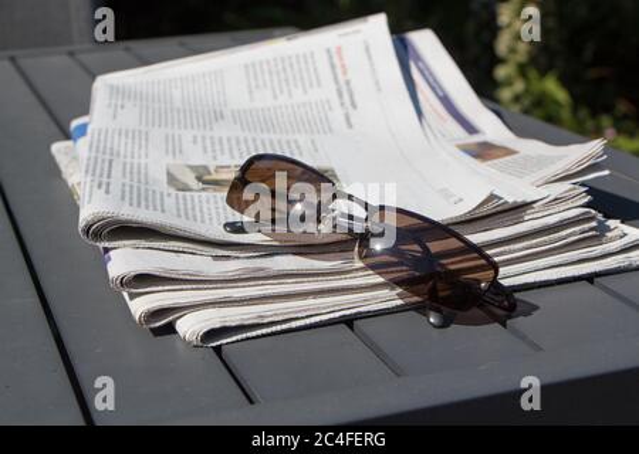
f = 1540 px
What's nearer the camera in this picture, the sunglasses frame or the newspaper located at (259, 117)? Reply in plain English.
In this photo, of the sunglasses frame and the newspaper located at (259, 117), the one closer to the camera is the sunglasses frame.
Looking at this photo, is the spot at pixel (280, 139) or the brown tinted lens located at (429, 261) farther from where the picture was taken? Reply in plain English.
Of the spot at pixel (280, 139) and the brown tinted lens located at (429, 261), the camera is farther from the spot at pixel (280, 139).
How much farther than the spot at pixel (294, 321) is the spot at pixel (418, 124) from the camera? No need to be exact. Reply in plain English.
The difference in camera distance, the spot at pixel (418, 124) minus the spot at pixel (294, 321), is 197 mm.
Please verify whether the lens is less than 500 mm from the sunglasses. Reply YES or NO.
NO
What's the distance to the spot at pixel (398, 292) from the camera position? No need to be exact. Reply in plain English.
In this image, the depth of the spot at pixel (398, 292) is roughly 681 mm.
